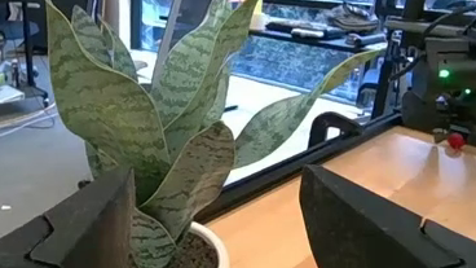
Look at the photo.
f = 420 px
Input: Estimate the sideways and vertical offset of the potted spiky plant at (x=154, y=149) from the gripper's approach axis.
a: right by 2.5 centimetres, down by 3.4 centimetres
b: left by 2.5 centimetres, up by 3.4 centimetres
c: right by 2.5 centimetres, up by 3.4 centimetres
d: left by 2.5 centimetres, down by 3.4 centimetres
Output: d
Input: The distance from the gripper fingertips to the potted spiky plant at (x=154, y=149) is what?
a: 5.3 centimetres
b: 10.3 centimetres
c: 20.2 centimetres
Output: b
